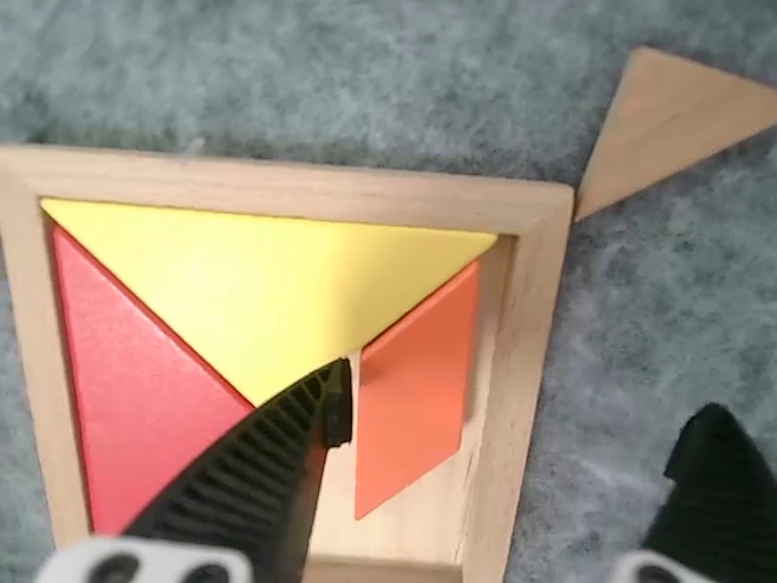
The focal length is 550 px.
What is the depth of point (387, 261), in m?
0.119
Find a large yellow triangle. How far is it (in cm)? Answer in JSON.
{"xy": [267, 284], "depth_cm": 12.2}
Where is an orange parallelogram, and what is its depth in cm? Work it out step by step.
Location: (413, 402)
Endpoints: (359, 382), (468, 395)
Size in the image = sqrt((468 - 359)**2 + (395 - 382)**2) = 110 px
Real size ~ 2.6 cm
Depth = focal length * real size / size in the image = 550 * 2.6 / 110 = 13.0 cm
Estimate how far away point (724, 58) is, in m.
0.112
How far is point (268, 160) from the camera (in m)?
0.122
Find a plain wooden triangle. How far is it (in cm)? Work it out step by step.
Location: (662, 120)
Endpoints: (629, 58), (682, 169)
Size in the image = sqrt((682 - 629)**2 + (169 - 58)**2) = 123 px
Real size ~ 2.4 cm
Depth = focal length * real size / size in the image = 550 * 2.4 / 123 = 10.7 cm
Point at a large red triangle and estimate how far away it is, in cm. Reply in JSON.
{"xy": [134, 377], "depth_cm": 13.2}
